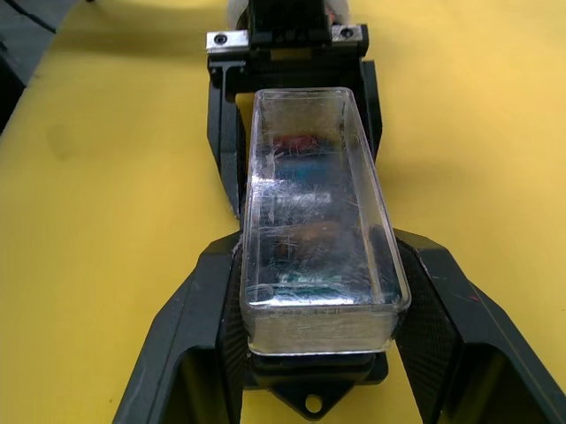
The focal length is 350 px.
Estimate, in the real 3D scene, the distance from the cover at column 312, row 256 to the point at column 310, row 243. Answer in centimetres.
~0.4 centimetres
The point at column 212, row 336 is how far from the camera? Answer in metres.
~0.059 metres
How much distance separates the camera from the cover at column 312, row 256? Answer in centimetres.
~8.1 centimetres
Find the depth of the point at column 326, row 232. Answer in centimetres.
~8.7 centimetres
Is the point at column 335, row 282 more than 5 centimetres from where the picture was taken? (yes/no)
Yes
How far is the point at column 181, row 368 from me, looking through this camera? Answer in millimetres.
~57 millimetres
